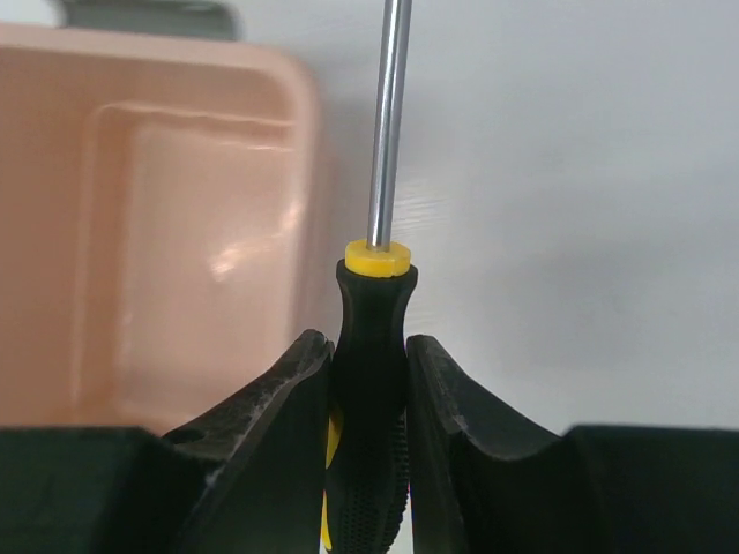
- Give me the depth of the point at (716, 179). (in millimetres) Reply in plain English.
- Somewhere near 333 mm.
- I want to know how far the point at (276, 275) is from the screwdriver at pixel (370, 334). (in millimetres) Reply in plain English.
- Just about 269 mm.
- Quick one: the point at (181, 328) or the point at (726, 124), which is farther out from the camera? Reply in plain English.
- The point at (181, 328), I'd say.
